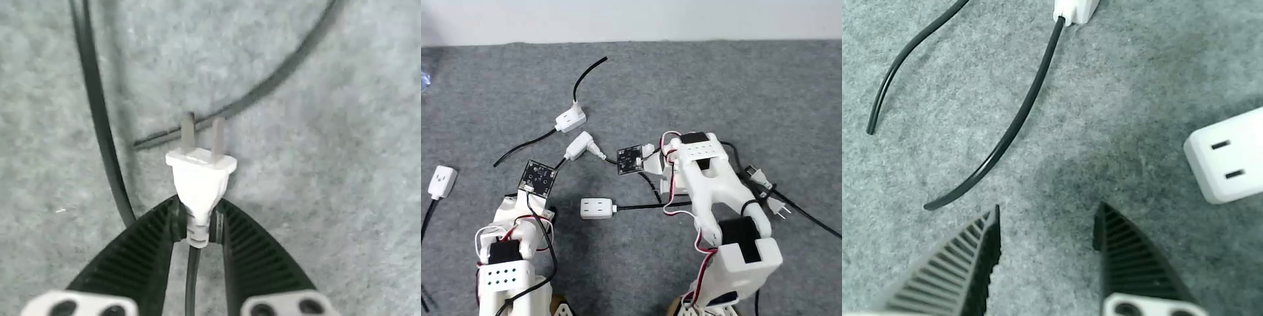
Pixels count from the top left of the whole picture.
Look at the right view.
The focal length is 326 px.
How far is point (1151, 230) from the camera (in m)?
0.145
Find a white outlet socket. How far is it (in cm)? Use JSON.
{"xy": [1227, 165], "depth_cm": 12.4}
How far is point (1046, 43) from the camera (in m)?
0.177
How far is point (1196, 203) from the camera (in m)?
0.142
